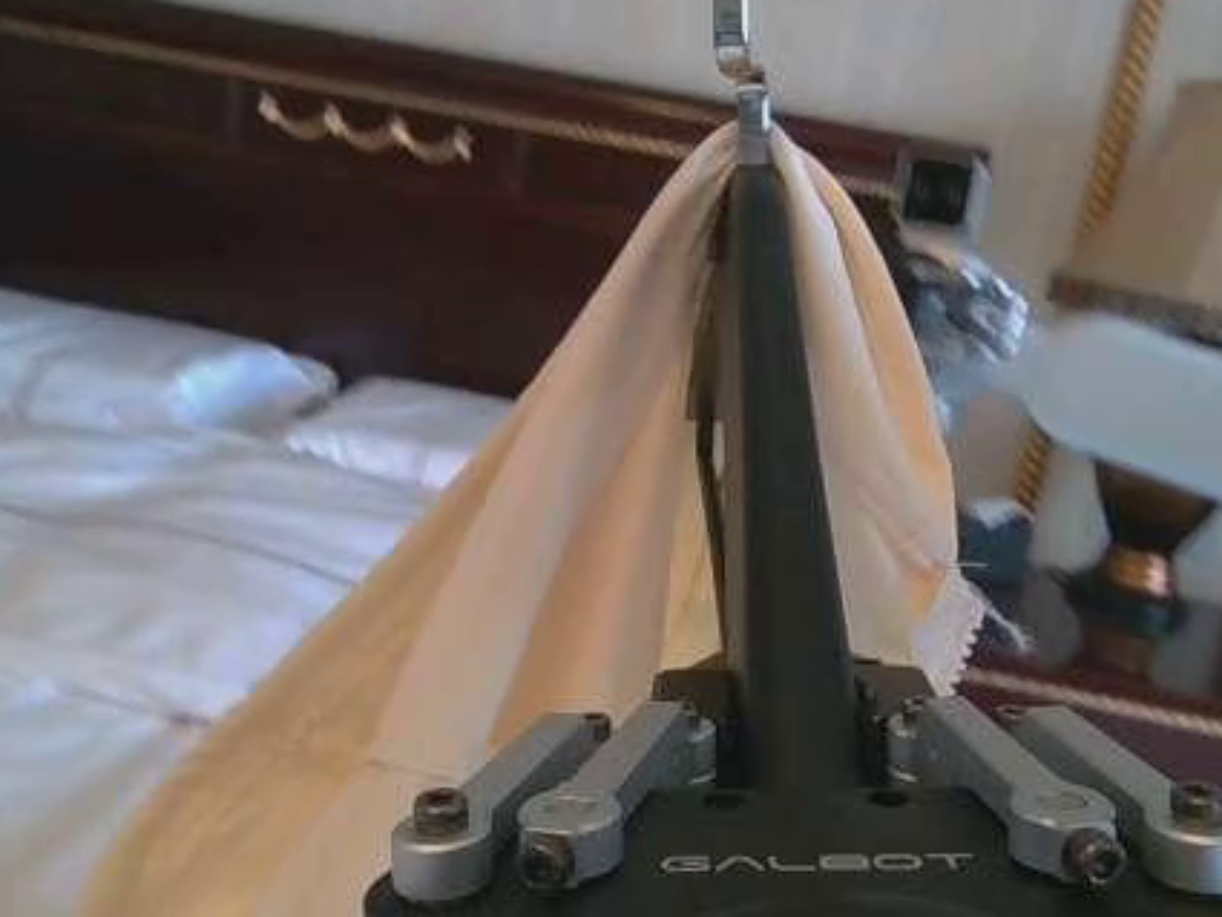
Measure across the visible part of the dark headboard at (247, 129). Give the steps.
True size ≈ 50.1 cm
Edges: (212, 323), (268, 21)
Size in pixels = √((268 - 212)² + (323 - 21)²) = 307 px
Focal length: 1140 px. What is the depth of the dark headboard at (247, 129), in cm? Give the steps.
Distance = focal length × true size / size in pixels = 1140 × 50.1 / 307 = 186.0 cm
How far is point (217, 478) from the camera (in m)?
1.14
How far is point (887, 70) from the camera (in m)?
1.77
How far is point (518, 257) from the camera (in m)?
1.82
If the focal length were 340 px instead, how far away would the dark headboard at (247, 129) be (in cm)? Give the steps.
Distance = focal length × true size / size in pixels = 340 × 50.1 / 307 = 55.5 cm
